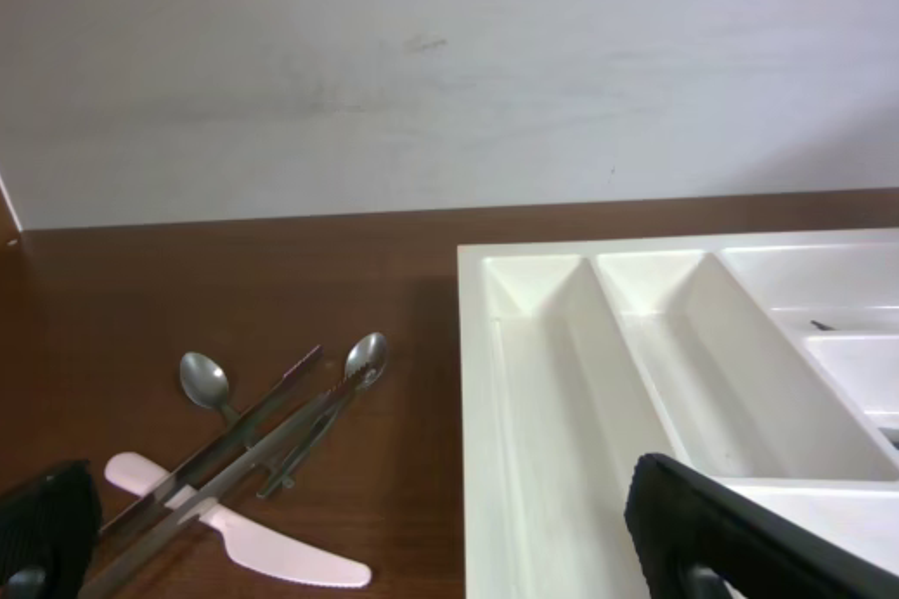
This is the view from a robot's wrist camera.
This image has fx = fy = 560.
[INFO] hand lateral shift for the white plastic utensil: Left 2.0 inches.
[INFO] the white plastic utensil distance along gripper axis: 4.7 inches.
